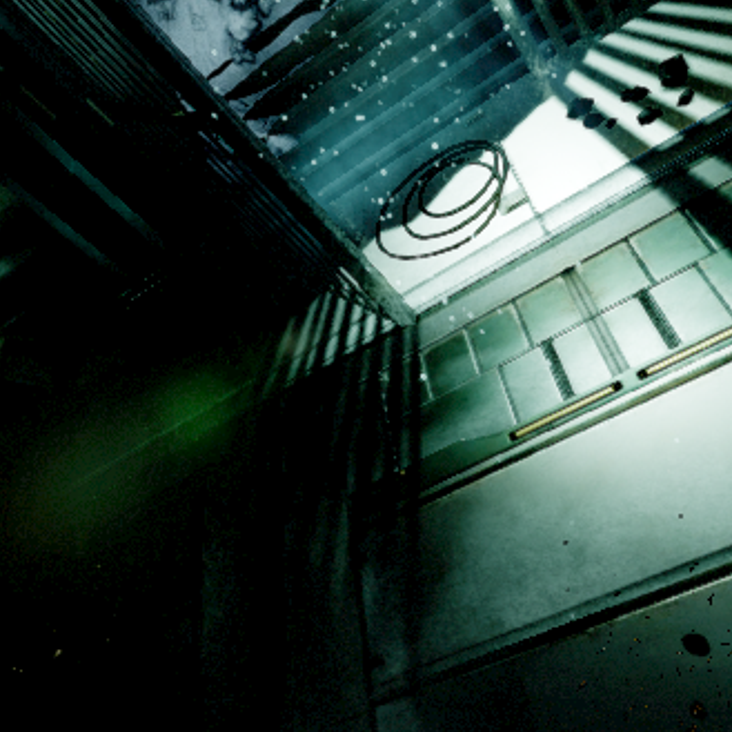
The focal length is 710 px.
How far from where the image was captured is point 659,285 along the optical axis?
3.02 metres

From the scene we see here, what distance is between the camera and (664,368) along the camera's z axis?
2794 millimetres

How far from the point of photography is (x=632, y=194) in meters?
3.38

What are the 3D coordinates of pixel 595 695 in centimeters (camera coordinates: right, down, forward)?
(71, 101, 234)

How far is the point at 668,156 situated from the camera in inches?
133

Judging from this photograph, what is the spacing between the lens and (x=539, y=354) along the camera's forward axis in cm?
319

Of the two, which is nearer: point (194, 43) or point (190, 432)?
point (190, 432)

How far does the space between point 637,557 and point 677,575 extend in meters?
0.14

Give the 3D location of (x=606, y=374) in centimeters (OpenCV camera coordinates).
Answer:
(97, 2, 294)

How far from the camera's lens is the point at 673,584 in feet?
7.80

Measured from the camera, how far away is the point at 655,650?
2.31m

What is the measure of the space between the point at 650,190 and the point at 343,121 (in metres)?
2.32

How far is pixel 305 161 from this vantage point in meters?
5.05

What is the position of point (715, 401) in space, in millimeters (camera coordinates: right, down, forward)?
(1252, 113, 2608)

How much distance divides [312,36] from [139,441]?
3.03 m

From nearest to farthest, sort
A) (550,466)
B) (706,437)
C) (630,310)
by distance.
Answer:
(706,437) < (550,466) < (630,310)

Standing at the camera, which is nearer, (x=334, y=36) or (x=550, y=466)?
(x=550, y=466)

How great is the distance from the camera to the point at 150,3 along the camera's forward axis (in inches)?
200

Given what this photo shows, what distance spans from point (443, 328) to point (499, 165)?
1.15m

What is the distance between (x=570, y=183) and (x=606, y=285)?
0.77 m

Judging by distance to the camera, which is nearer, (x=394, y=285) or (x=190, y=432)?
(x=394, y=285)

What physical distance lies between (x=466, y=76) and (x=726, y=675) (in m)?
3.71

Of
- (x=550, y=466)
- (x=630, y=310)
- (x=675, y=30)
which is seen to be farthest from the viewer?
(x=675, y=30)
